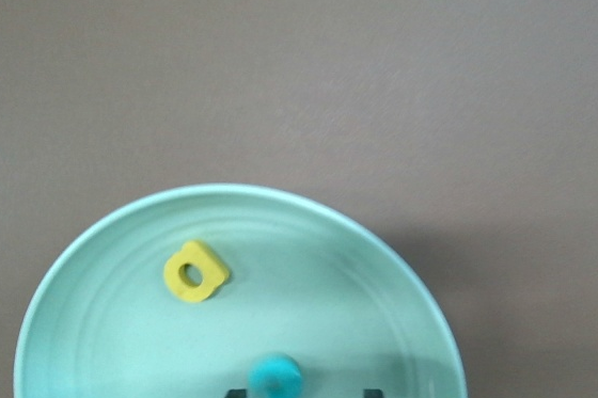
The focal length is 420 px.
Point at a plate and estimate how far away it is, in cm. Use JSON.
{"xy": [126, 367], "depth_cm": 19.8}
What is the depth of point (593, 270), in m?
0.181
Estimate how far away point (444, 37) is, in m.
0.170
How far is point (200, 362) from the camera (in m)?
0.195
